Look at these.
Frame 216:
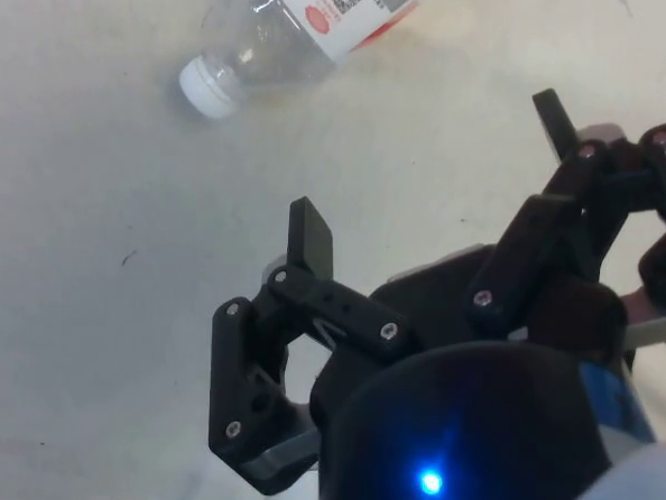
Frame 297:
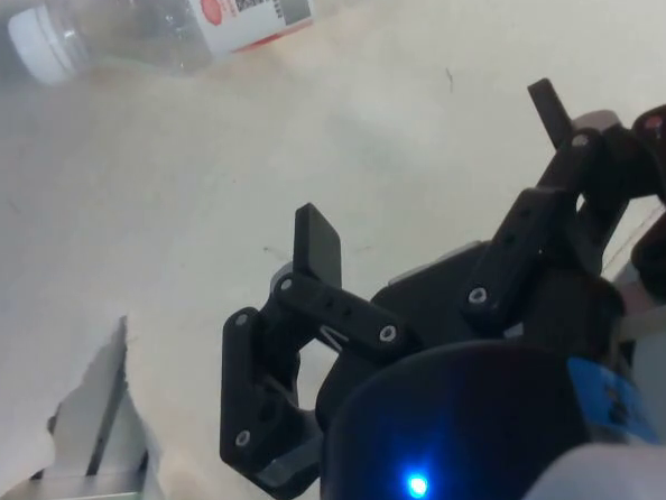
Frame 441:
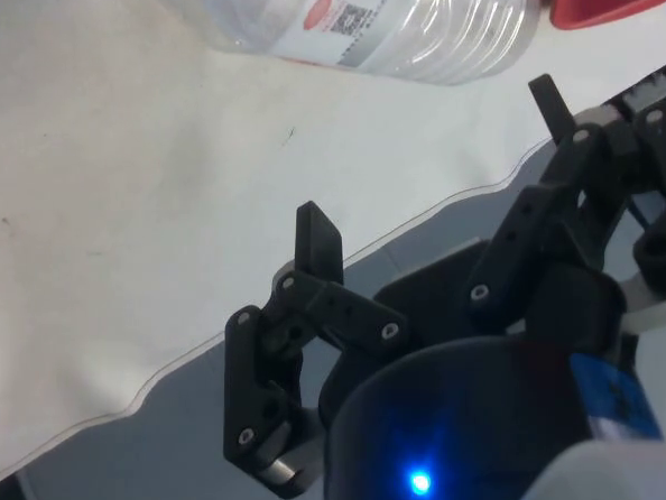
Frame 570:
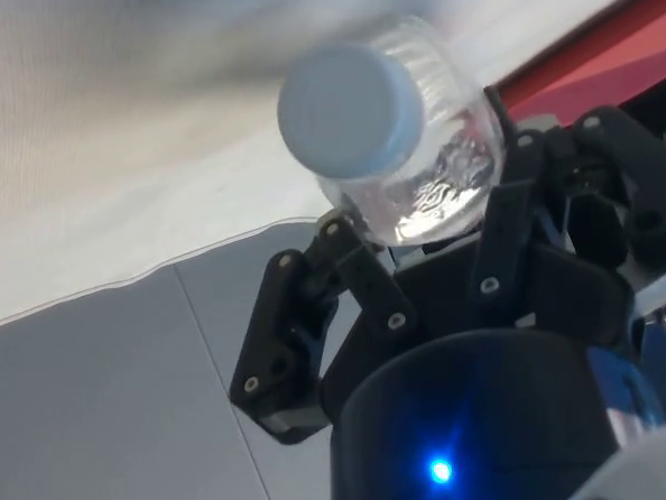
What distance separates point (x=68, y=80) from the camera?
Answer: 16.8 cm
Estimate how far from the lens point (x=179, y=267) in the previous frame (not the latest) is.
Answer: 47.3 cm
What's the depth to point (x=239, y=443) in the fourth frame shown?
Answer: 112.4 cm
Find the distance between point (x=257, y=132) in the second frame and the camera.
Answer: 39.5 cm
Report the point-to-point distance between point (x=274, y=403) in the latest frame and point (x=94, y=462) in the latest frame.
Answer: 101.7 cm
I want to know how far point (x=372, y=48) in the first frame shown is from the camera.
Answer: 38.3 cm
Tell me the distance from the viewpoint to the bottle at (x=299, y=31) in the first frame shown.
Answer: 31.1 cm
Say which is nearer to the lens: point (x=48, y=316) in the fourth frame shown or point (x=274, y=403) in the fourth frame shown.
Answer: Point (x=274, y=403) in the fourth frame shown
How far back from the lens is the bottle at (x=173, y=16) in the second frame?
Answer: 27.8 cm
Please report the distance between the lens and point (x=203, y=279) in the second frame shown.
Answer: 45.0 cm
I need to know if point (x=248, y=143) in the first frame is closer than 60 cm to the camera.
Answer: Yes
